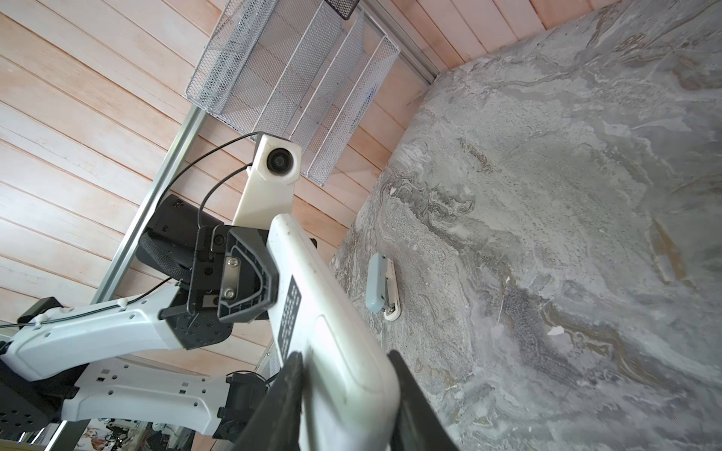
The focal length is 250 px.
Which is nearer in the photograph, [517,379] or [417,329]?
[517,379]

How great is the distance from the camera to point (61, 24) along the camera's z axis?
485 millimetres

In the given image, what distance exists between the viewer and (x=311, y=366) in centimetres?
8.4

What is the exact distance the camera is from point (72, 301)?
0.58 metres

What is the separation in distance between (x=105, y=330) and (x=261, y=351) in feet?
1.79

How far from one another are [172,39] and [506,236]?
0.71 meters

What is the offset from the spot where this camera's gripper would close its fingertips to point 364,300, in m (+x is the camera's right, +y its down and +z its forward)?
(0.040, 0.091, 0.380)

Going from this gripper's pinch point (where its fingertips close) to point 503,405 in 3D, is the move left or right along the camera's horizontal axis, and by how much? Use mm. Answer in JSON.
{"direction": "right", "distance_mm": 147}

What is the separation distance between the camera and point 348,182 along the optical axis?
72.1 centimetres

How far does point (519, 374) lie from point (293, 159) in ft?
0.88

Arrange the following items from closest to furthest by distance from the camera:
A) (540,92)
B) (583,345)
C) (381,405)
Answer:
(381,405), (583,345), (540,92)

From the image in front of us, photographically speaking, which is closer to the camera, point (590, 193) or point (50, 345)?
point (590, 193)

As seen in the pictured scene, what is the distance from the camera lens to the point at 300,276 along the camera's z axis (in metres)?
0.11

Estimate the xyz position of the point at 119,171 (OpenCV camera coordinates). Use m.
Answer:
(-0.492, -0.102, 0.557)

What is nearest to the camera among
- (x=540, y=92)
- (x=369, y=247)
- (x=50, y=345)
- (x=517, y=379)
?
(x=517, y=379)

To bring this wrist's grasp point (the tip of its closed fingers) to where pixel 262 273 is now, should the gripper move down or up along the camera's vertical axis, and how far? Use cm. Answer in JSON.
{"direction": "up", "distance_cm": 2.1}

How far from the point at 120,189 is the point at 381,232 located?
0.58m

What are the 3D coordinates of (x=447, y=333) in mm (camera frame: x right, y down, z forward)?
(126, 128, 304)

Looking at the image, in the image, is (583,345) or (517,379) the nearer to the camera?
(583,345)

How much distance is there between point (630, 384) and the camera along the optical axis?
0.18m

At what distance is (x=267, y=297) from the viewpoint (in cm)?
14.0

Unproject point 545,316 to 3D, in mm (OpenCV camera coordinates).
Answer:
(187, 83, 233)

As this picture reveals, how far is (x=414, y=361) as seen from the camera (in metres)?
0.33

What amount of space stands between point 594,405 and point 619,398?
1.6 cm

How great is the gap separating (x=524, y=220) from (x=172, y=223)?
0.37 meters

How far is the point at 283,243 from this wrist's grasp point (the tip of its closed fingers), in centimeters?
6.7

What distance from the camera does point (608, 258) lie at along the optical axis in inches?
8.43
